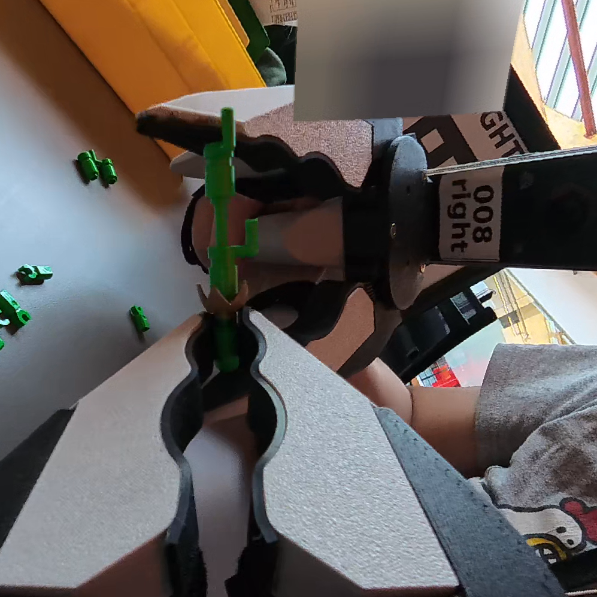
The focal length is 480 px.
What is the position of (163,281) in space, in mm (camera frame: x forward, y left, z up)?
(298, 87, 8)

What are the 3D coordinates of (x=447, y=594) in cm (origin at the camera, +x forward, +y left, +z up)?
(6.2, -1.9, -4.0)

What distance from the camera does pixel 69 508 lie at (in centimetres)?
6.7

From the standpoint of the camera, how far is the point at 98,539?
63 millimetres

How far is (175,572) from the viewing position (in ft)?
0.216

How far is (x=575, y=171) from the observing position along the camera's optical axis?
0.656 ft

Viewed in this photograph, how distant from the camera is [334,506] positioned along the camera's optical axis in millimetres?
73

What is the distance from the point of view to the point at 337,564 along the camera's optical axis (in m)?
0.063

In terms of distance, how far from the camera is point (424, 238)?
0.242 meters

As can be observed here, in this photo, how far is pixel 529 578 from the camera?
6.6 cm

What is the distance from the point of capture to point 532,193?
21.2 cm
